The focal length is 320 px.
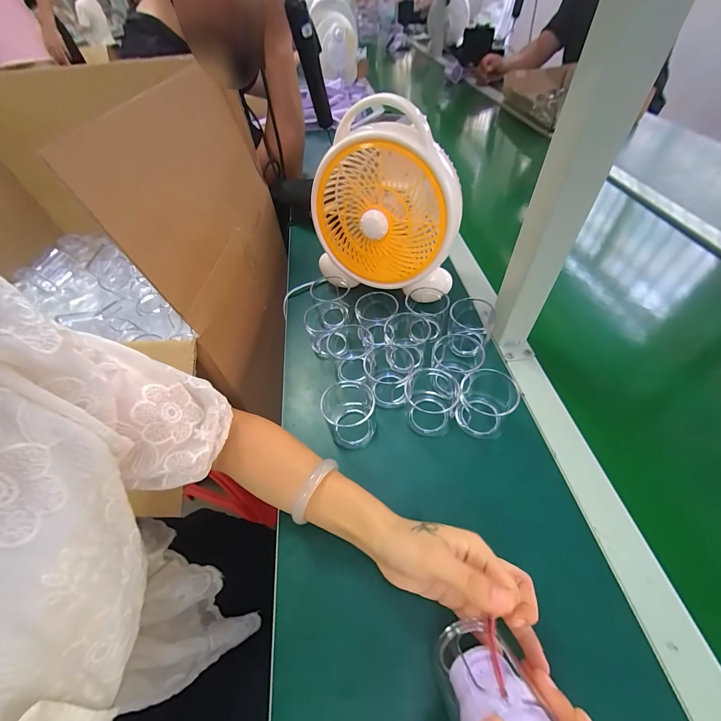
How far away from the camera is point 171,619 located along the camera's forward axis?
336mm

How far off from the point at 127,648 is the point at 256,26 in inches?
38.51

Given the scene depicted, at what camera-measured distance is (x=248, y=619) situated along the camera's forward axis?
36.9cm

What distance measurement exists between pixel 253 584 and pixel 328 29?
1.857 metres

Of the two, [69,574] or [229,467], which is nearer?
[69,574]

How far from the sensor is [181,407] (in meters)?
0.289

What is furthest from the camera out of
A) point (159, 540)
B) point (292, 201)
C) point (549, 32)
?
point (549, 32)

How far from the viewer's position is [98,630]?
0.208 meters

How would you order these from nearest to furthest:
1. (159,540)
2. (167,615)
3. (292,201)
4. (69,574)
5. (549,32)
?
(69,574), (167,615), (159,540), (292,201), (549,32)

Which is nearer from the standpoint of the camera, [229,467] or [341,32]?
[229,467]

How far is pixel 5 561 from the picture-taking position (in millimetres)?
170

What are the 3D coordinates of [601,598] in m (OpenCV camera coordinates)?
(0.198, 0.195, 0.263)

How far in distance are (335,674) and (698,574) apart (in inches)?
32.17

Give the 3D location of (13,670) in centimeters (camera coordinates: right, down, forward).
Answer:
(-18.0, 16.1, 16.6)

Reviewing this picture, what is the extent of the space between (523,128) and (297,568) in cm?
133.9

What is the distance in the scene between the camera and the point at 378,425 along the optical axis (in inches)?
15.17

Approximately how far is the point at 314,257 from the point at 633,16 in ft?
1.904

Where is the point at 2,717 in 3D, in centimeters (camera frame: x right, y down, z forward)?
(-17.7, 17.7, 15.9)

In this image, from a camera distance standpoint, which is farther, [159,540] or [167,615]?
[159,540]

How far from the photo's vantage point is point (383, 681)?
0.808ft

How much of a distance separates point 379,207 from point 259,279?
0.250 metres

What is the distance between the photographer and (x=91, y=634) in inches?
8.07

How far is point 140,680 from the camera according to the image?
29.0 cm
